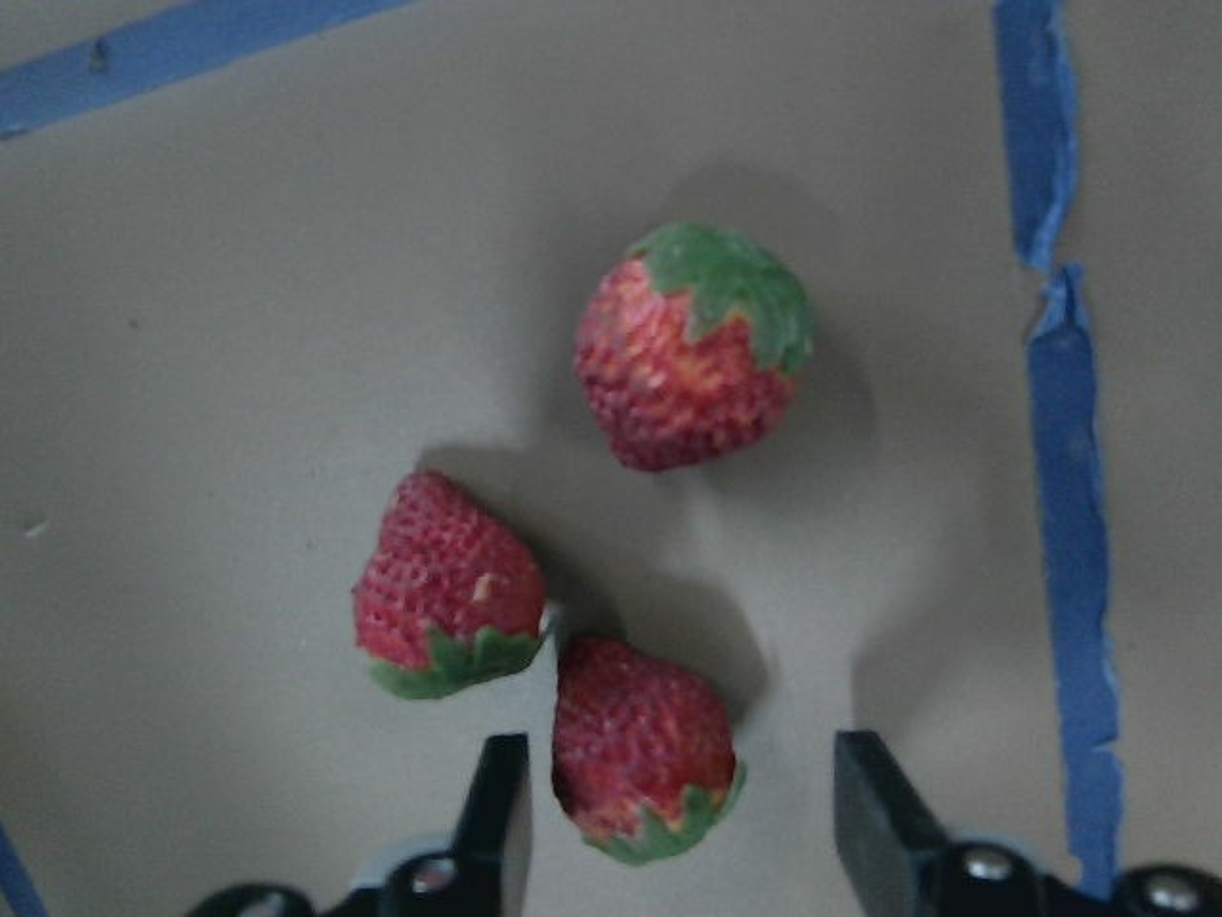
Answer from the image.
breadth of the strawberry at (694, 333): 1.3in
distance from camera to the strawberry at (694, 333): 4.5in
